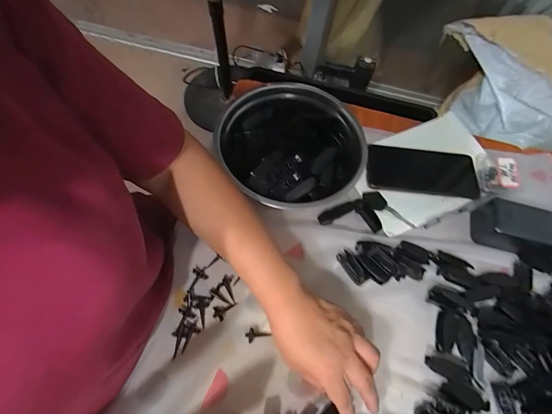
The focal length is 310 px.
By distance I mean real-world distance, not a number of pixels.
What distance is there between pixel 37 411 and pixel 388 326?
13.41 inches

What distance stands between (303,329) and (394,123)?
0.37 metres

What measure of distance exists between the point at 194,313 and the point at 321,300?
0.15 meters

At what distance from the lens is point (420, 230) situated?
42.8 cm

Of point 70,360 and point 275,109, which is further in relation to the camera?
point 275,109

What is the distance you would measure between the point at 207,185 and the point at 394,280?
265mm

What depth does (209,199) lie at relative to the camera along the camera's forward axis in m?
0.31

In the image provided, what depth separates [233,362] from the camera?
34.8cm

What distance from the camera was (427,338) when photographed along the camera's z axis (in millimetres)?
375

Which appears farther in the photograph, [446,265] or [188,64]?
[188,64]

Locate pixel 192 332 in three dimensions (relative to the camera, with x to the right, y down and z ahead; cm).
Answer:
(-9.7, 14.6, 35.5)

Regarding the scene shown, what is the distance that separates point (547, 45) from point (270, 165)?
908mm

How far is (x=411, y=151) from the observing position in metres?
0.48

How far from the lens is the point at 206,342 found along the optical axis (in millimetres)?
353

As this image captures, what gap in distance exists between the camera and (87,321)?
18.8 cm

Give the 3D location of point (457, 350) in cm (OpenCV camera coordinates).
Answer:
(21.9, 17.2, 36.8)

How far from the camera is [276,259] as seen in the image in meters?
0.31

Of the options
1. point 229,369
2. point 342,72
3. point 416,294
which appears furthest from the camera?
point 342,72

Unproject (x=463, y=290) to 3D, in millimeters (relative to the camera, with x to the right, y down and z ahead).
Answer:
(243, 109, 396)

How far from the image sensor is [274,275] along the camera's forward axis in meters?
0.31

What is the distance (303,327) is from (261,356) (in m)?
0.09

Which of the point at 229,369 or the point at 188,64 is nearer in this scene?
the point at 229,369

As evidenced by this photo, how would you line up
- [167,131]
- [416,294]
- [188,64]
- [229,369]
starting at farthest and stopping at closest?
[188,64] > [416,294] > [229,369] > [167,131]
